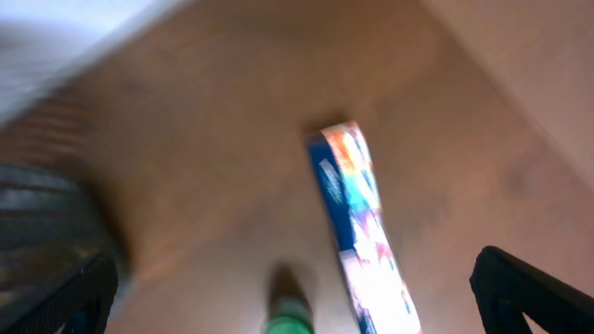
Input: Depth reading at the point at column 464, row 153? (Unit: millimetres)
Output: Approximately 437mm.
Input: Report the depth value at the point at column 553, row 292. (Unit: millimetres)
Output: 65mm from the camera.
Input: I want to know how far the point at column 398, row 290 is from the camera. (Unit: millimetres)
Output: Maybe 421mm.
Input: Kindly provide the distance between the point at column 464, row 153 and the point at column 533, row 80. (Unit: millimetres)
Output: My estimate is 153mm.
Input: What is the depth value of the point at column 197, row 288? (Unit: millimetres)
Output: 436mm from the camera.
